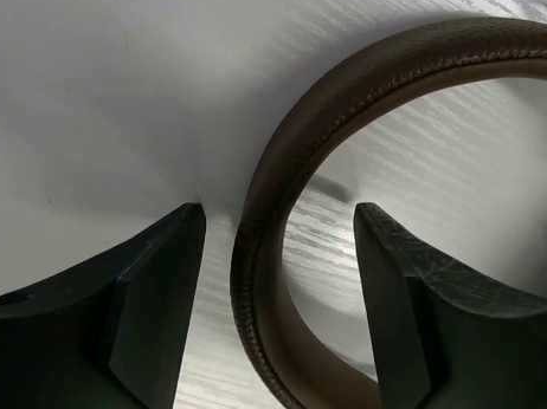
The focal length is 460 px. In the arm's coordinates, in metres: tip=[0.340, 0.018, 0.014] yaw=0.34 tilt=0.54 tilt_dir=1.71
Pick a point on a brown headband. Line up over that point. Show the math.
Brown headband: pixel (418, 62)
Going straight down, the gripper lands at: (276, 210)
Error right in the image ~ 0.032 m
Error up in the image ~ 0.050 m
Image right, in the arm's axes = (cos(yaw), sin(yaw)) = (cos(0.34), sin(0.34)) = (0.943, 0.333)
Image up, in the arm's axes = (-sin(yaw), cos(yaw)) = (-0.333, 0.943)
Move = error right * image right + error up * image up = 0.032 * (0.943, 0.333) + 0.050 * (-0.333, 0.943) = (0.014, 0.058) m
Goal = tip + move = (0.340, 0.018) + (0.014, 0.058) = (0.354, 0.076) m
Distance to move = sqrt(0.014**2 + 0.058**2) = 0.060 m
Lined up to begin with (within 0.02 m)? 0.060 >= 0.02, so no
